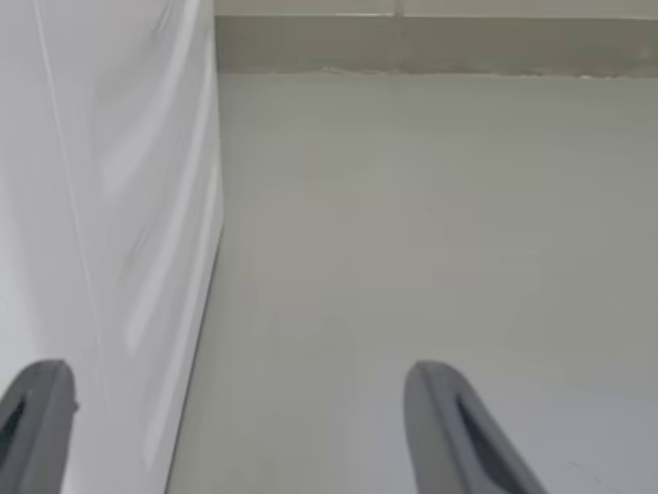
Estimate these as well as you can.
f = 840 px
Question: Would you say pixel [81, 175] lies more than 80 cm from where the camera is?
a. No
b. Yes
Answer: a

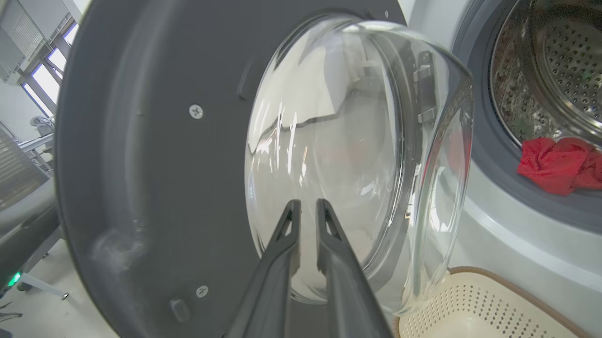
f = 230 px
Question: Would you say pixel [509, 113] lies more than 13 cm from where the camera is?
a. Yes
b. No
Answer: a

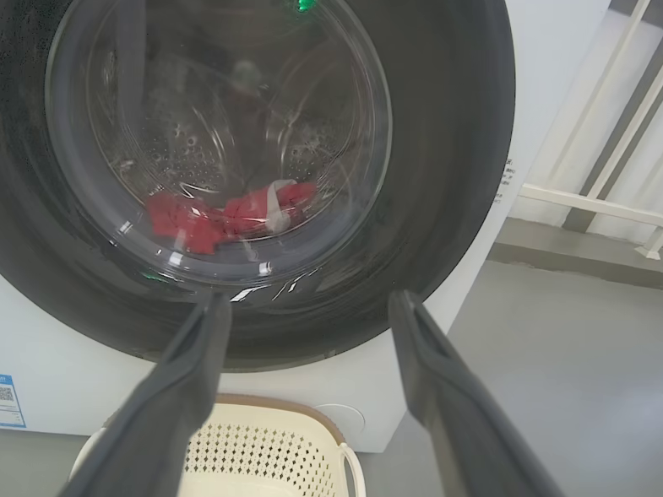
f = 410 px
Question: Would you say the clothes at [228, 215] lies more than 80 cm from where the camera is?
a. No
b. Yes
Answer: a

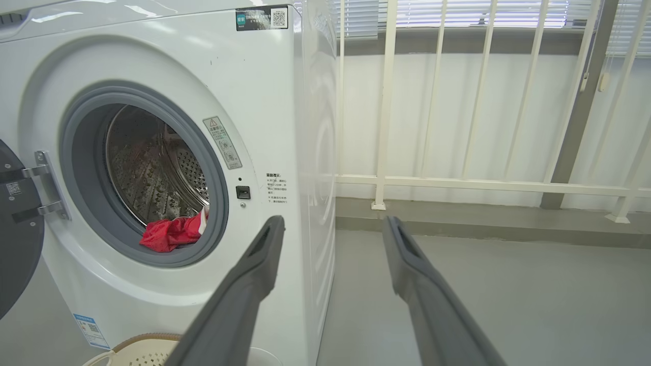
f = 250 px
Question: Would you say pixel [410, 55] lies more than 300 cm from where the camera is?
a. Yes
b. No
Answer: b

